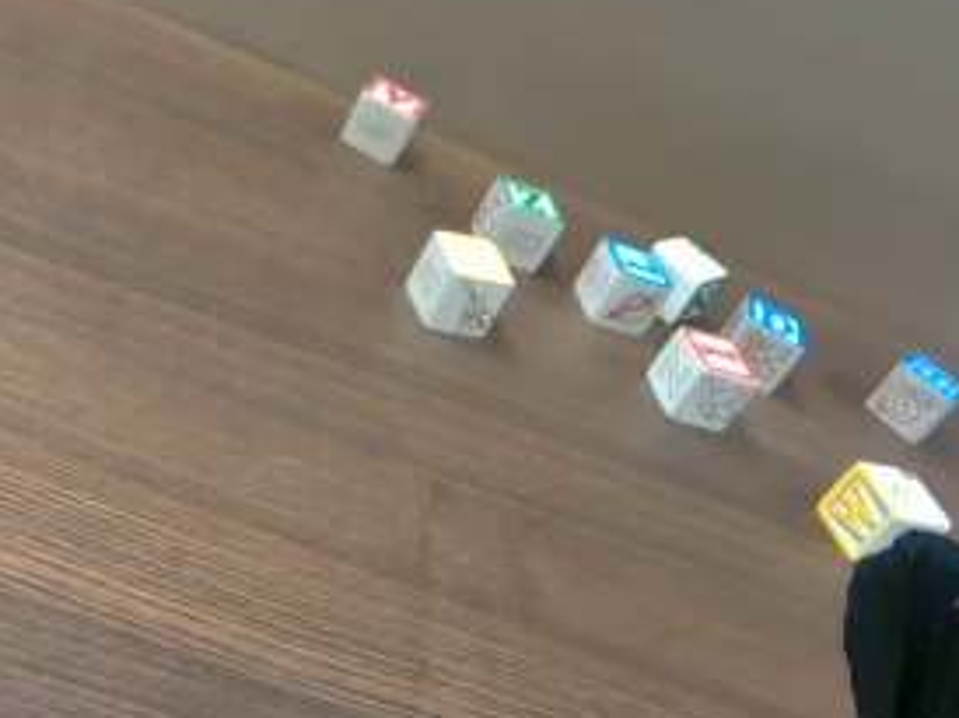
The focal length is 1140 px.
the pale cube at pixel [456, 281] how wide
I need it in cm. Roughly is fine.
4
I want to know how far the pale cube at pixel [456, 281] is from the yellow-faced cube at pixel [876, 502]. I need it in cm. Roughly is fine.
19
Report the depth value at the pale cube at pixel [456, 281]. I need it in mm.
459
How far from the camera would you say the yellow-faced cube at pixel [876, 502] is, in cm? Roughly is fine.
45
